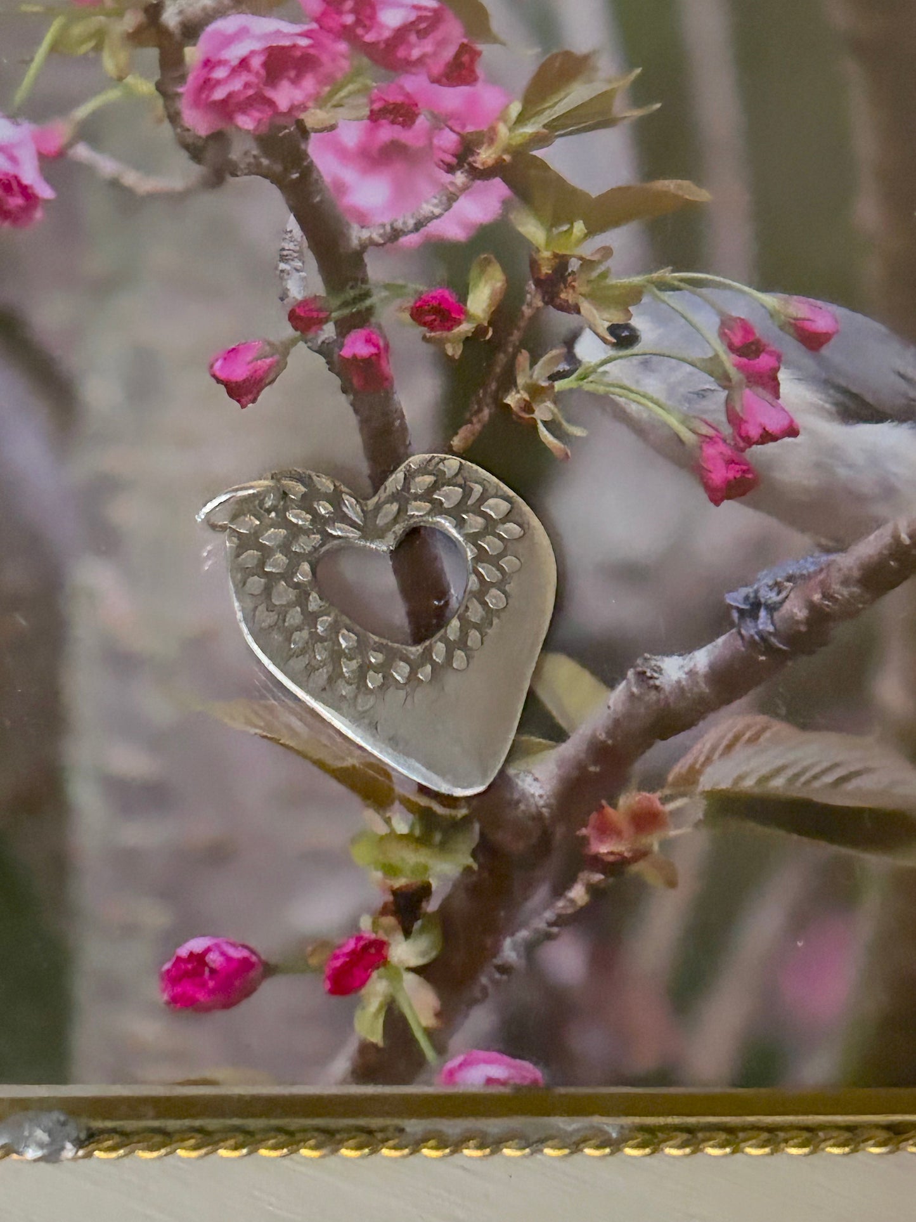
How long would a straight line from the spot at pixel [116, 389] to the heart-shaped cutout at [369, 669] be? Use cm. -> 3.3 cm
Not the pixel distance, the real one: how far is the spot at pixel [411, 254] from the spot at pixel [890, 422]? Use cm. -> 4.4 cm
Report the depth value at the heart-shaped cutout at [369, 669]. Use cm. -> 8.5 cm
The spot at pixel [890, 422] — depth? Use cm. -> 8.6 cm
does the spot at pixel [411, 254] sit further than 20 cm away from the lens
(Y/N) -> N
Find the distance between the spot at pixel [267, 11] and the camera. Use cm. -> 8.4 cm
